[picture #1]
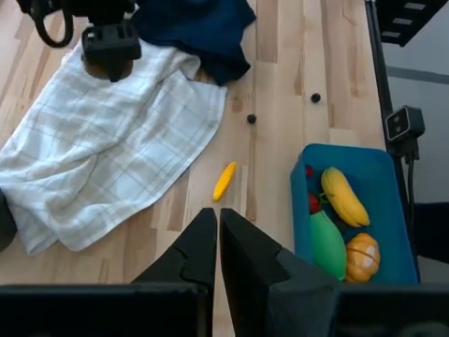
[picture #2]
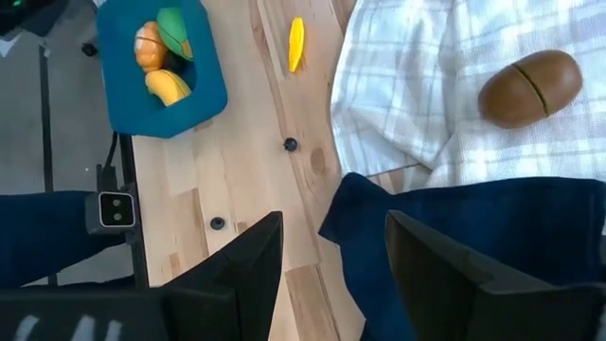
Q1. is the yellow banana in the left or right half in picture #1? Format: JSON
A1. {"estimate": "right"}

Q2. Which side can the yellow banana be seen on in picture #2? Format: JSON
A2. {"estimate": "left"}

